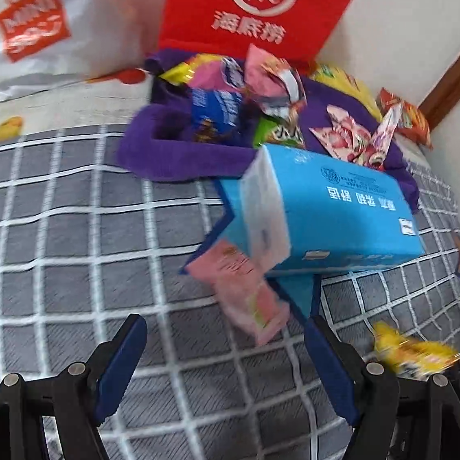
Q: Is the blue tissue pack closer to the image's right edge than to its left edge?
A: yes
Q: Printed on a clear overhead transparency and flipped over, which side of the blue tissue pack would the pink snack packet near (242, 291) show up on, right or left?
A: right
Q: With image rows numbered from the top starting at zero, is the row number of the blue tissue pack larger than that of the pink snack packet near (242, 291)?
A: no
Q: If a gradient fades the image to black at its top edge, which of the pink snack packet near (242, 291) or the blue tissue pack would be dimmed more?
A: the blue tissue pack
